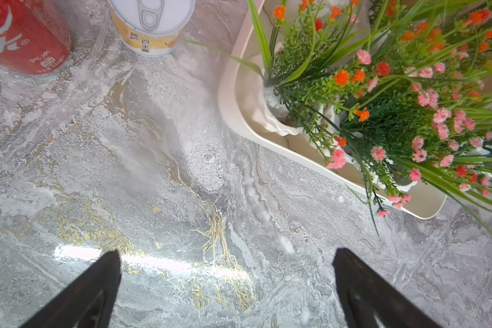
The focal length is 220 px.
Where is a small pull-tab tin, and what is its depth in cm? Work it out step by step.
Position in the image: (150, 0)
Edges: (138, 8), (162, 8)
Size in pixels = 162 − 138 = 24 px
True size ≈ 2.0 cm
Depth = focal length × true size / size in pixels = 220 × 2.0 / 24 = 18.3 cm
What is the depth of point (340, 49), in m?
0.170
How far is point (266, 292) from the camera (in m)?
0.306
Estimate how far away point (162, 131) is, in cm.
25.2
